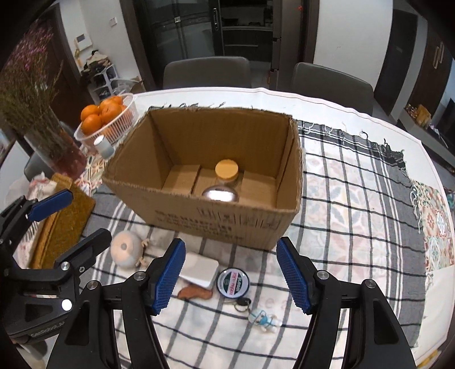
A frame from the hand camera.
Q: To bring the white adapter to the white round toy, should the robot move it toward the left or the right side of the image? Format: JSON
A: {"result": "left"}
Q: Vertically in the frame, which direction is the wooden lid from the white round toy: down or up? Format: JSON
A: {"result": "up"}
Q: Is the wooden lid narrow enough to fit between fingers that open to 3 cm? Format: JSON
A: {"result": false}
